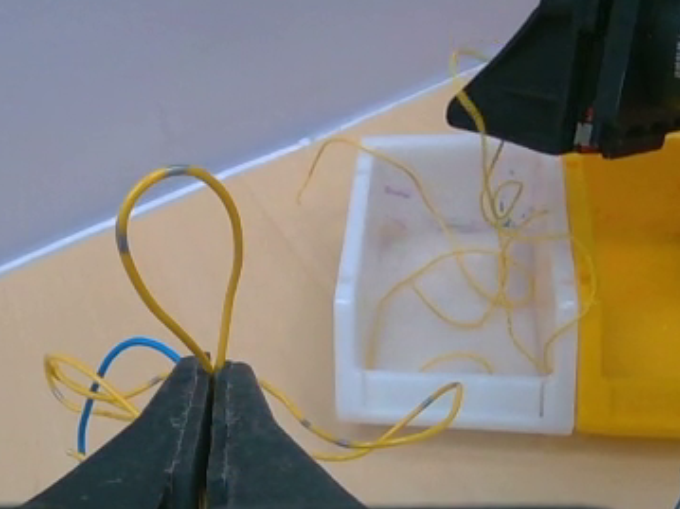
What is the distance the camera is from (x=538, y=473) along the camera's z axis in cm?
40.1

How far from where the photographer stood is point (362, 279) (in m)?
0.423

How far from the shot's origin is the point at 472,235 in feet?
1.707

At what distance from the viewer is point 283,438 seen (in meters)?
0.099

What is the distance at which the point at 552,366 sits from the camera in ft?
1.263

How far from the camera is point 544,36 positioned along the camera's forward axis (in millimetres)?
338

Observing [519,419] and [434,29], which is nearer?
[519,419]

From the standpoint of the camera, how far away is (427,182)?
1.632ft

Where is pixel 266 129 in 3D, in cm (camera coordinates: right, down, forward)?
(-6.1, -10.1, 60.7)

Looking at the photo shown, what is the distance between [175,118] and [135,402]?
0.223 m

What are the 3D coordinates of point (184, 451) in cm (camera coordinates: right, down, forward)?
(-2.0, 2.5, 9.2)

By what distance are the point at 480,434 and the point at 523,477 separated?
3.3 cm

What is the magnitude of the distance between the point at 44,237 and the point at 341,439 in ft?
0.974

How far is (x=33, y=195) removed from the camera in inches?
21.20

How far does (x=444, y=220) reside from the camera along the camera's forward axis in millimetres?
520

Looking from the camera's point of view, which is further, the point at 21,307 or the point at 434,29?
the point at 434,29

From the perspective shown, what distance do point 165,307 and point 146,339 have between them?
3.4cm

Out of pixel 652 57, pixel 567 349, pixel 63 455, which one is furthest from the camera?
pixel 63 455

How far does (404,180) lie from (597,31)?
198 mm

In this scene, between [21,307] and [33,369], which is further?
[21,307]

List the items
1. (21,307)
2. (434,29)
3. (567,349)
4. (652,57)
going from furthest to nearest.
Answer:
(434,29)
(21,307)
(567,349)
(652,57)

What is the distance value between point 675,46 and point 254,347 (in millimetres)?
289

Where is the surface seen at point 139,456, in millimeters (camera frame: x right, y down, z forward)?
(-25, 25, 90)
